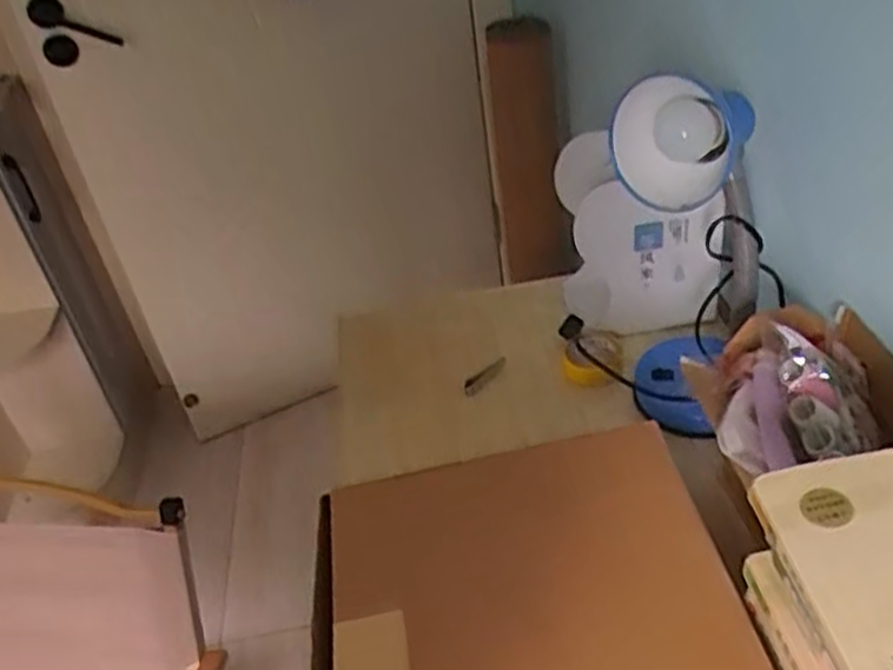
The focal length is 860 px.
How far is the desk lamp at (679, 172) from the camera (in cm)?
75.6
